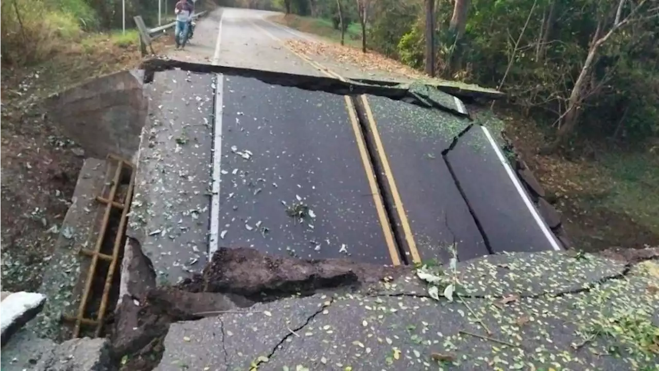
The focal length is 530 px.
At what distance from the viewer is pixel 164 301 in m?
3.65

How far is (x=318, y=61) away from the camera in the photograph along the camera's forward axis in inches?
481

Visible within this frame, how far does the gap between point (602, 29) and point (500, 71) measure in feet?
9.31

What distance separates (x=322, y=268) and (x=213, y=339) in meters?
1.11

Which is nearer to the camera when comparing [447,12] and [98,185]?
[98,185]

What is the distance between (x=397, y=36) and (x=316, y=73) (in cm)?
1297

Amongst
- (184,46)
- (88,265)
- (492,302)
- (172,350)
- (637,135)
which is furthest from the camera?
(637,135)

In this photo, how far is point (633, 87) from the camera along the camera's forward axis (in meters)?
14.7

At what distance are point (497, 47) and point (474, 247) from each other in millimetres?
11388

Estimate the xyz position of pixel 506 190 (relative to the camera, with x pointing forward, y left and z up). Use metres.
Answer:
(6.84, -2.29, -0.06)

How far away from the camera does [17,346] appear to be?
122 inches

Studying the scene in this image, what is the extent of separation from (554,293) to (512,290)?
0.35m

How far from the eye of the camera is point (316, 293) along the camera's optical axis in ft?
12.6

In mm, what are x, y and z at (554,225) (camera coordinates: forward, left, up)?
(7156, -3046, -541)

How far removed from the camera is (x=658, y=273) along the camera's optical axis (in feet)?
15.1

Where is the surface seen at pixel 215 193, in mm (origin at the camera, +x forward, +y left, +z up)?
(5312, 1142, -80)

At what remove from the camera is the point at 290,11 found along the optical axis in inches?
1631

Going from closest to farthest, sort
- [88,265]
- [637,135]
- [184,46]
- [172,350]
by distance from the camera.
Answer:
[172,350] → [88,265] → [184,46] → [637,135]

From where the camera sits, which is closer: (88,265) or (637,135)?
(88,265)

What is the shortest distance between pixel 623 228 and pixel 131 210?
1122 cm

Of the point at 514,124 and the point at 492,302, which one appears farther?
the point at 514,124

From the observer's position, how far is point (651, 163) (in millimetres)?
15281

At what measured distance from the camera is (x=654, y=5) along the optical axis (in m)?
12.8
